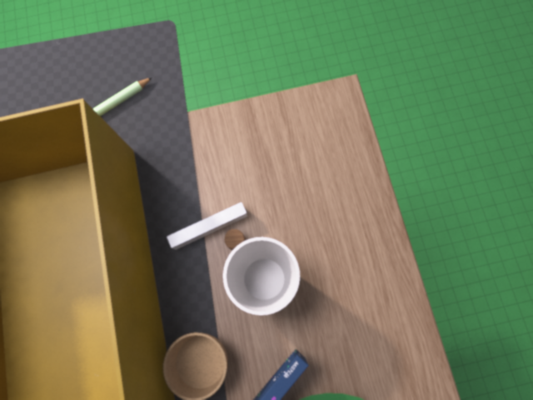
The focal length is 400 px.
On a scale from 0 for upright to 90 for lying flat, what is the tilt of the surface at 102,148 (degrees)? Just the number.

0

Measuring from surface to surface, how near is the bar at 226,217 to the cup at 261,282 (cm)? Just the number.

5.0

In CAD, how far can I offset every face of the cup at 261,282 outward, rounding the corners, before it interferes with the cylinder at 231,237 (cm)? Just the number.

1.5

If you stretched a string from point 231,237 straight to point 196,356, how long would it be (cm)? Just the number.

14.3

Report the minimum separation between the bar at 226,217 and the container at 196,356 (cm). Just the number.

10.3

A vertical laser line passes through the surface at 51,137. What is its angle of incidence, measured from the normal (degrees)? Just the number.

90

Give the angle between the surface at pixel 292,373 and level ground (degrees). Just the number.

0

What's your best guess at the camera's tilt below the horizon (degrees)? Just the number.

76

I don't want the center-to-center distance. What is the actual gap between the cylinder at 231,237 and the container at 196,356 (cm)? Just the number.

10.0

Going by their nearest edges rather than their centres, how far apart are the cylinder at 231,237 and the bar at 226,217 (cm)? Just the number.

1.1

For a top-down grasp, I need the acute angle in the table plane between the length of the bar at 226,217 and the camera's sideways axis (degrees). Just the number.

25

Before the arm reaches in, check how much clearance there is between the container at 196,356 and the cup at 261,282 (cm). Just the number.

5.2

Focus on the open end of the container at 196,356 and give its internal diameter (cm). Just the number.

6.4

